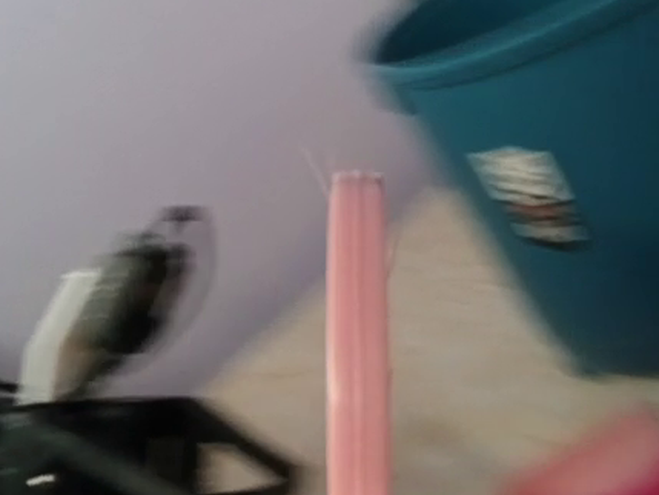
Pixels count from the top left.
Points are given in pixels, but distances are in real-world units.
(1) How far is point [538, 420] located from point [370, 88]?
Solution: 51.6 centimeters
(2) which is nearer, point [63, 191] or point [518, 406]
Solution: point [518, 406]
(3) Camera distance of point [9, 489]?
Solution: 28.1 centimeters
(4) From this vantage point, how far off is point [441, 408]?
Solution: 60.3 centimeters
(5) Does point [538, 420] or point [370, 88] sit farther from the camera?
Solution: point [370, 88]
